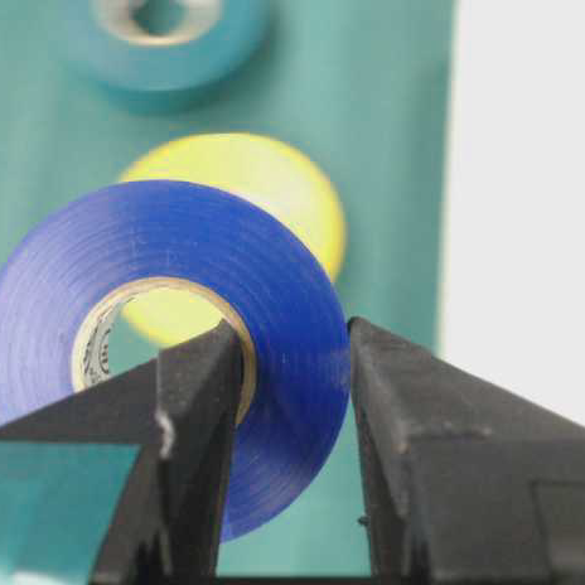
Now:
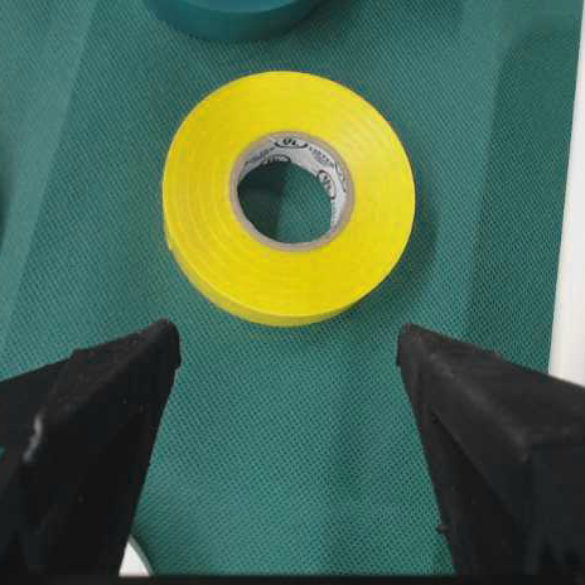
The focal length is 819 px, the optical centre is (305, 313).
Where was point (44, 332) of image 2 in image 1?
hidden
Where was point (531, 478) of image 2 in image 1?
on the gripper
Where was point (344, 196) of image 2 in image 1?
hidden
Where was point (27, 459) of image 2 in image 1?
on the gripper
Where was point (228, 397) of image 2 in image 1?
hidden
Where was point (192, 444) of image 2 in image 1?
hidden
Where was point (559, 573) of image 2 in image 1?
on the gripper
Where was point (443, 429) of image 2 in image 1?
on the gripper
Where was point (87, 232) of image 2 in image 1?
hidden
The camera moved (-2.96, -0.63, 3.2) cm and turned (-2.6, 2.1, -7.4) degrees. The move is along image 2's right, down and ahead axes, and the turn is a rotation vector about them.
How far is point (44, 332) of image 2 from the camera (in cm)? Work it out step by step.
Match in image 1: hidden, so can't triangulate
Depth ≈ 23.5 cm
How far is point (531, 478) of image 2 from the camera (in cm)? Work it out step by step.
Match in image 1: it moves with the camera, so can't triangulate
Depth ≈ 9.1 cm
